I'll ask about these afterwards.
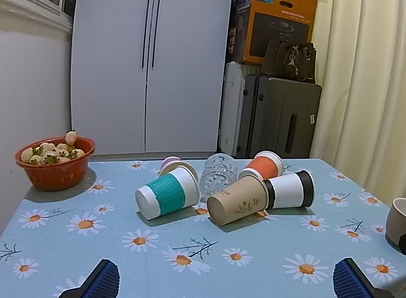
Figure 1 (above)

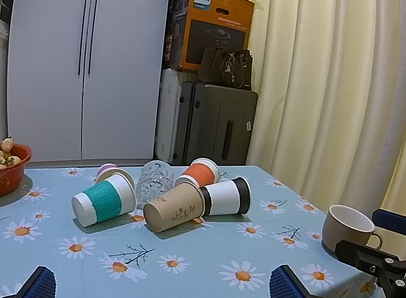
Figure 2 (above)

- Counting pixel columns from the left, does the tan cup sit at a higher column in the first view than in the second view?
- Yes.
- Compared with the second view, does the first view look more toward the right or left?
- Left.
